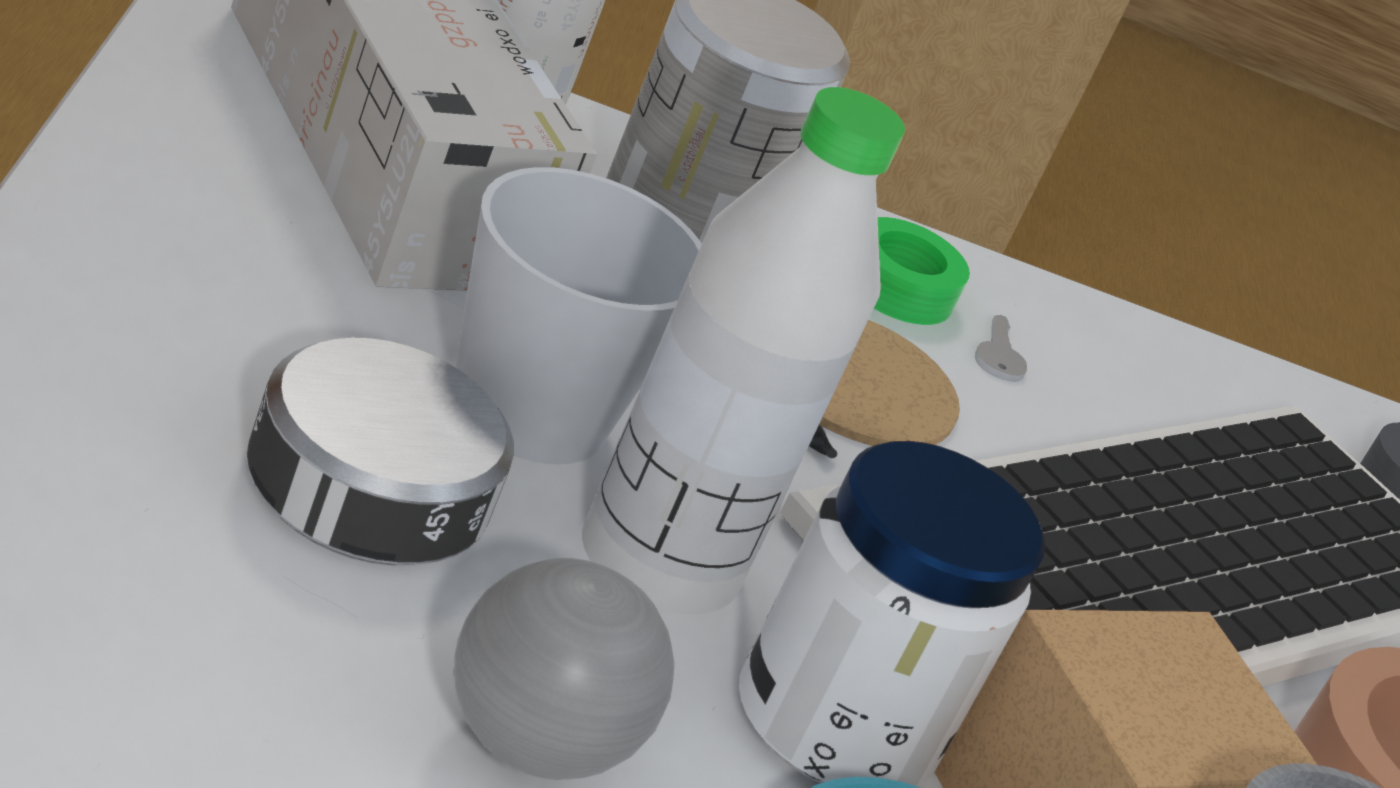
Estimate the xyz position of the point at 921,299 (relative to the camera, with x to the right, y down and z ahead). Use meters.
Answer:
(0.094, -0.040, 1.070)

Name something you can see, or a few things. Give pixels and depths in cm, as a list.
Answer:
- cup [556,331]: 85.9 cm

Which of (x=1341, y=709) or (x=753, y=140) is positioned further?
(x=753, y=140)

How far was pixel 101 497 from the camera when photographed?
804 millimetres

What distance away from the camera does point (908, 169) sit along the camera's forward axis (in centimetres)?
291.2

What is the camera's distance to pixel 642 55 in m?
3.11

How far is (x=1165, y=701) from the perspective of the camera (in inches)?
30.90

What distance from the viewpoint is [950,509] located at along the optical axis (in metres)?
0.79

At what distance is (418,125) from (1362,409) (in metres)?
0.48

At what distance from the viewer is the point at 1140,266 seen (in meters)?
3.13

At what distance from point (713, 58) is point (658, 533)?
0.22 metres

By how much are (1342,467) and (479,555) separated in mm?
415

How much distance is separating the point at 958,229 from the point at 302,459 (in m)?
2.19

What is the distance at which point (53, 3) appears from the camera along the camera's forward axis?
2713 mm

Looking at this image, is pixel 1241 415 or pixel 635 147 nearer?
pixel 635 147

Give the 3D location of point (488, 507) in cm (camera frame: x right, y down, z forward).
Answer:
(-7.0, 3.8, 83.6)

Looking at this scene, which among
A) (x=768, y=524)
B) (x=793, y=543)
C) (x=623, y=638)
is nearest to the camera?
(x=623, y=638)

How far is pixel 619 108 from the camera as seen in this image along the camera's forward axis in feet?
9.77
